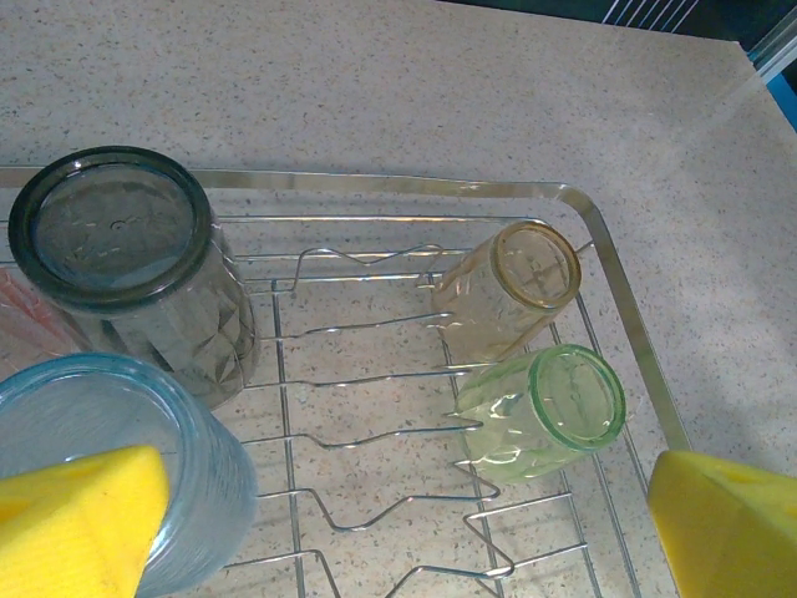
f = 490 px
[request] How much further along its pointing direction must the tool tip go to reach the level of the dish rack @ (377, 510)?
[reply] About 5.4 inches
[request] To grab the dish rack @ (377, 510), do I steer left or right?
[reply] Left
